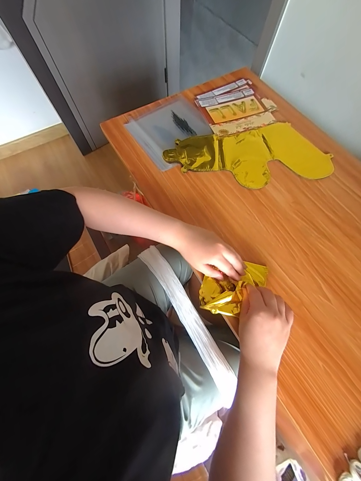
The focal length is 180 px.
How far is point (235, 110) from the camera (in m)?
0.56
